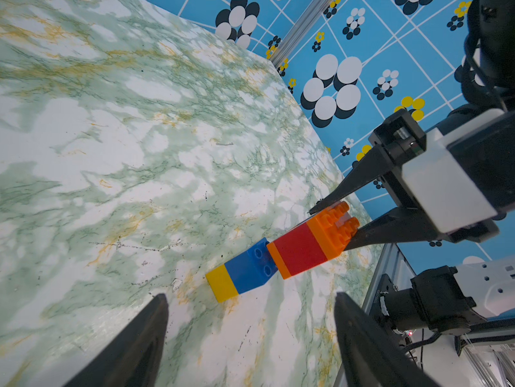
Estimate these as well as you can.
The straight-line distance between the gripper tips and the yellow brick at (x=222, y=286) is 14 cm.
